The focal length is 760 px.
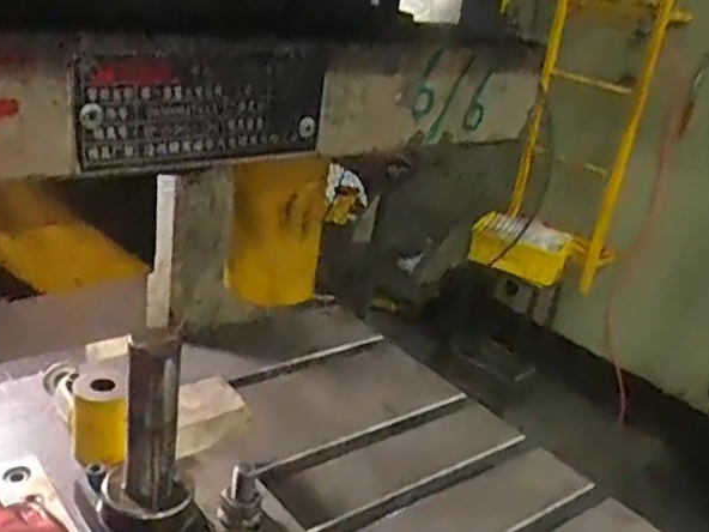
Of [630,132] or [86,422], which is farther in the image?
[630,132]

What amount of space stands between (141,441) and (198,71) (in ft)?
1.233

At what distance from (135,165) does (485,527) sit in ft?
2.487

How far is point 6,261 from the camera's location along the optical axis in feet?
1.100

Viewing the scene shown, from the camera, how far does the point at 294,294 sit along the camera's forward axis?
40.7 centimetres

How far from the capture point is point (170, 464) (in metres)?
0.569

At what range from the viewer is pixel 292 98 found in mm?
291

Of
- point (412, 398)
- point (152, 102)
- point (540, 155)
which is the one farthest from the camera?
point (540, 155)

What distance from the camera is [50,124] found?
0.773 ft

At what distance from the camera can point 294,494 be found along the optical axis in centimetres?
83.2

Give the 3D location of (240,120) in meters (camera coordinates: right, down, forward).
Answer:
(-0.042, -0.054, 0.279)

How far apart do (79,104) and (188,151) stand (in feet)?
0.141

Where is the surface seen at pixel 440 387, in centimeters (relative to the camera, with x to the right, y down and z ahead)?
(12.3, 17.4, 109.3)

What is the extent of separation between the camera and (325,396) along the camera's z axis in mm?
1003

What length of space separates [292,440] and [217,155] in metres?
0.730

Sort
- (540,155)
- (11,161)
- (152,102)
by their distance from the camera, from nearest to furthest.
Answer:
(11,161)
(152,102)
(540,155)

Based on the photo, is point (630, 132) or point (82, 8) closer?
point (82, 8)

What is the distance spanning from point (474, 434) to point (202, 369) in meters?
0.379

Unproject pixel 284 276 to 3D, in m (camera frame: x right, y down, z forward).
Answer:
(-0.037, 0.005, 0.399)

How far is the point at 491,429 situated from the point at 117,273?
0.773m

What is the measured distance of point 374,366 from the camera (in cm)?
106.5

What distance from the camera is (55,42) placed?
0.229 m

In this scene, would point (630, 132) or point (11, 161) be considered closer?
point (11, 161)
